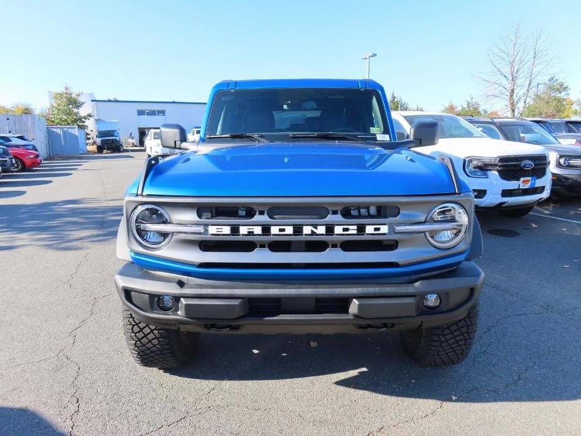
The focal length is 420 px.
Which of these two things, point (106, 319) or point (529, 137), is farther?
point (529, 137)

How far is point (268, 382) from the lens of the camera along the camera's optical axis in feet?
9.06

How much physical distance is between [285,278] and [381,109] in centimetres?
230

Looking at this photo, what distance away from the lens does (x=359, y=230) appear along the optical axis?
2.18m

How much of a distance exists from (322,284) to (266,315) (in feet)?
1.09

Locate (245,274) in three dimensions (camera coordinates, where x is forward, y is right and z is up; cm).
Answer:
(220, -24, -29)

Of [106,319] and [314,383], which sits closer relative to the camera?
[314,383]

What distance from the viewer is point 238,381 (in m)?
2.78

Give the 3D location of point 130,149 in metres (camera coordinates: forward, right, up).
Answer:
(44.75, -16.93, 7.23)

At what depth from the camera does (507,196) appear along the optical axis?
21.8 ft

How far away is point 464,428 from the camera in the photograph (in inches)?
91.7

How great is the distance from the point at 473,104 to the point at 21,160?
4353 centimetres

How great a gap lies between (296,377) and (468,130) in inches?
282

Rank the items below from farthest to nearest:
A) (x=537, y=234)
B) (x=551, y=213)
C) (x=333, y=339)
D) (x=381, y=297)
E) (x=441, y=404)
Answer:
(x=551, y=213), (x=537, y=234), (x=333, y=339), (x=441, y=404), (x=381, y=297)

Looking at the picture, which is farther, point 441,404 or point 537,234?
point 537,234

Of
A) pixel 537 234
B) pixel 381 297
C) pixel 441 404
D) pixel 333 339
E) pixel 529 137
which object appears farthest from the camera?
pixel 529 137

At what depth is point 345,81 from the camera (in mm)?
4035

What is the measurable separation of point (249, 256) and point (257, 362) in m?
1.15

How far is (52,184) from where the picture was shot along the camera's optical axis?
14.3 m

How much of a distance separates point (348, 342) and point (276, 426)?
41.0 inches

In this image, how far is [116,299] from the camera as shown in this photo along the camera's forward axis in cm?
412

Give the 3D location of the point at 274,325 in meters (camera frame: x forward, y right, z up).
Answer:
(2.18, -0.08, -0.55)

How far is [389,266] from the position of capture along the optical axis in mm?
2221
